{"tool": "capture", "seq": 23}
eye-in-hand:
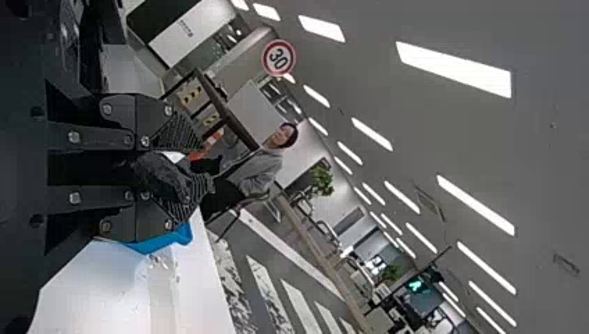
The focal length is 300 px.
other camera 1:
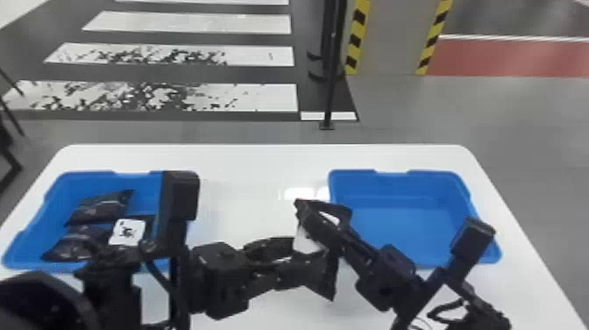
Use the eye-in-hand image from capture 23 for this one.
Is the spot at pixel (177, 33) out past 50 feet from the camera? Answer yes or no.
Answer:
no
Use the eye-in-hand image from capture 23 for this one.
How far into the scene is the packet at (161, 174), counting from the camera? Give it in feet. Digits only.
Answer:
0.6
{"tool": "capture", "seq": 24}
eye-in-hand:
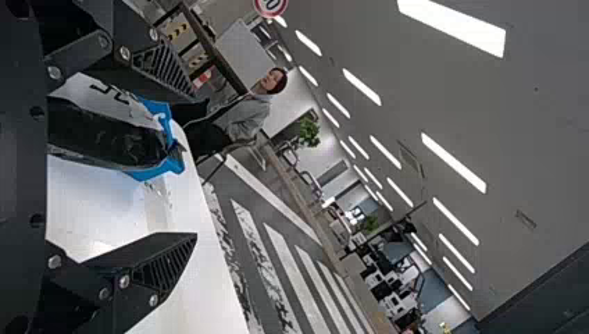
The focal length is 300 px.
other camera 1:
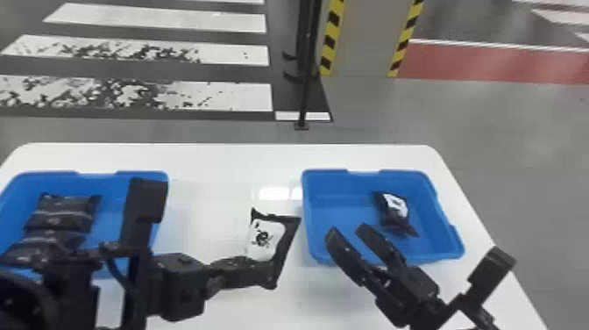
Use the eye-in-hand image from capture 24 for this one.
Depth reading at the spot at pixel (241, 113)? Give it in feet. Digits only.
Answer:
7.8
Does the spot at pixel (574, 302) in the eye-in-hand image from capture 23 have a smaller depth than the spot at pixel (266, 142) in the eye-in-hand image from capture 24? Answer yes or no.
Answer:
yes
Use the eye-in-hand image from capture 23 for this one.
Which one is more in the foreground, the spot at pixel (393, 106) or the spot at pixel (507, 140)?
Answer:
spot at pixel (507, 140)
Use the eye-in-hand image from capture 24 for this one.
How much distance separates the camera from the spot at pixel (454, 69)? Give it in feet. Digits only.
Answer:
10.0
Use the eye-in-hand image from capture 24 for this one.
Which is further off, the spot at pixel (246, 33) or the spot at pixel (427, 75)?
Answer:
spot at pixel (427, 75)
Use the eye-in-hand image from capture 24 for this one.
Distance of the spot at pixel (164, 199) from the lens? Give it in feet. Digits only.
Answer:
1.9
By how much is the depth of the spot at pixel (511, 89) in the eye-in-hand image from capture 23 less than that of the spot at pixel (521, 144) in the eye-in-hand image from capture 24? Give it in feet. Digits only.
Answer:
1.7
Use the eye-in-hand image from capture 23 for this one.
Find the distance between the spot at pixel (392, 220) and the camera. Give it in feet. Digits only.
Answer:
26.0
